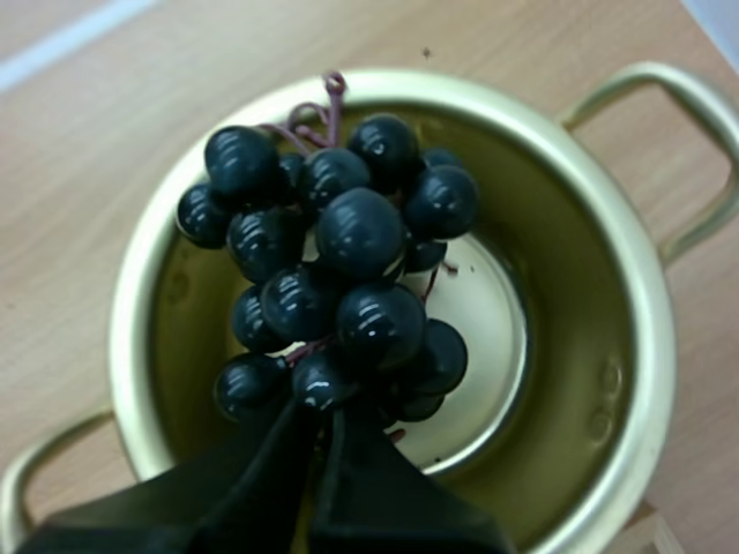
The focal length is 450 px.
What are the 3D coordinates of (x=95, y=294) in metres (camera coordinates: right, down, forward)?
(-0.134, 0.006, 0.214)

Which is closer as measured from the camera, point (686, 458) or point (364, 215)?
point (364, 215)

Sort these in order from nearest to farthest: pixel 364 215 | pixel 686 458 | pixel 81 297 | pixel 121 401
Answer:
pixel 364 215 → pixel 121 401 → pixel 686 458 → pixel 81 297

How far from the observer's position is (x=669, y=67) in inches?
8.52

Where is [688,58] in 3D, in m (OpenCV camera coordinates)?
(0.155, -0.109, 0.217)

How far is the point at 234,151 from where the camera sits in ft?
0.35

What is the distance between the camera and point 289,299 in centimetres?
9.9

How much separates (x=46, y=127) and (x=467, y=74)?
0.22m

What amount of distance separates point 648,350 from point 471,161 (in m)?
0.08

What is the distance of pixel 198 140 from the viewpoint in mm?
222

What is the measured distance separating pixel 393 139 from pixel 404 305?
43 millimetres

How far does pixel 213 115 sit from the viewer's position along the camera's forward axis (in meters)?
0.22

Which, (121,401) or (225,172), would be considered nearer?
(225,172)

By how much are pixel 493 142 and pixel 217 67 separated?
16.0 cm

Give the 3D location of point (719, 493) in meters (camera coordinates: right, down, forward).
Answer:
(0.148, 0.091, 0.189)

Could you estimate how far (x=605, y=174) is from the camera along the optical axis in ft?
0.43

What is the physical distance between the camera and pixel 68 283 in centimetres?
21.6

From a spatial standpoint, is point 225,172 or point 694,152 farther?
point 694,152

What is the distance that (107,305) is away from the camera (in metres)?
0.21

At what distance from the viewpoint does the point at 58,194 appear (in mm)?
222

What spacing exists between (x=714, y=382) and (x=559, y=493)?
12.0cm

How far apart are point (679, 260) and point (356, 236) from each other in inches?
7.21

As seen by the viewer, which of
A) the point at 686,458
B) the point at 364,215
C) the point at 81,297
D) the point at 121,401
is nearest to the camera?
the point at 364,215
